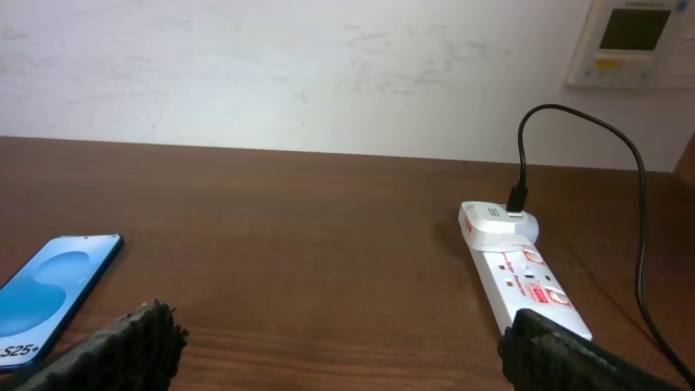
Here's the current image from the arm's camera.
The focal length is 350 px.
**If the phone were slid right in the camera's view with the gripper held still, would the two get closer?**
Yes

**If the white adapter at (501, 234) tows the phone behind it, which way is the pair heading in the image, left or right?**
Right

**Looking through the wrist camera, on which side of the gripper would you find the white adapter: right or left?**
Right

